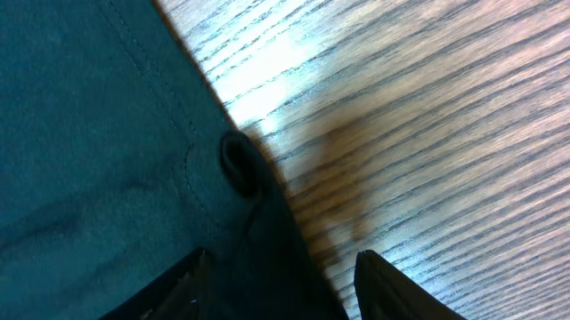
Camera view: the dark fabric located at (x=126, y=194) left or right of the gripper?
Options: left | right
left
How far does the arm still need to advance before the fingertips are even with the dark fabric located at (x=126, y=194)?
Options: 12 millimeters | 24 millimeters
24 millimeters
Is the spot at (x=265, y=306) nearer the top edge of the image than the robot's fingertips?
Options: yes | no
no
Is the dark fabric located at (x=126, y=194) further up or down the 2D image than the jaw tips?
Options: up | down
up
